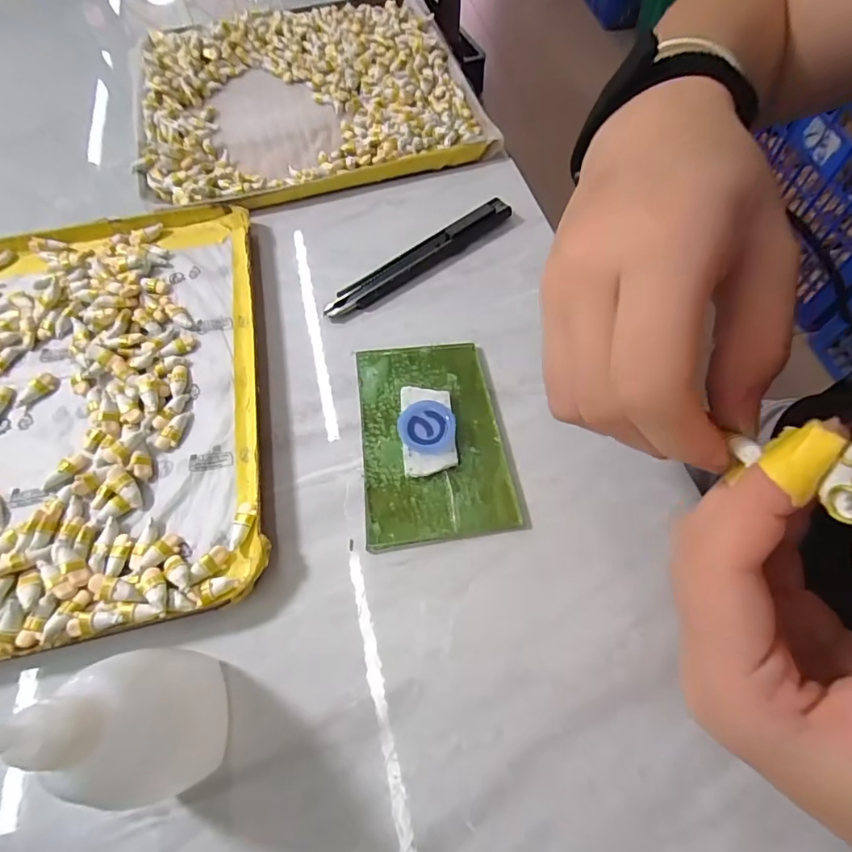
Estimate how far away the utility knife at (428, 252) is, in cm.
28.8
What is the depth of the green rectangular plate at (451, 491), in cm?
23.4
